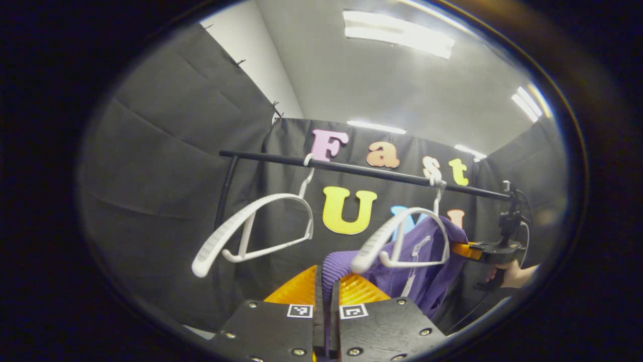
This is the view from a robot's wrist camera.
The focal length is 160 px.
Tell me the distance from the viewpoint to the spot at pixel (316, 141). 111.2 cm
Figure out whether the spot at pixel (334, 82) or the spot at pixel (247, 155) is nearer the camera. the spot at pixel (247, 155)
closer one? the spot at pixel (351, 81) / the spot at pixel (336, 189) the spot at pixel (336, 189)
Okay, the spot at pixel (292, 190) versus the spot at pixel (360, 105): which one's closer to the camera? the spot at pixel (292, 190)
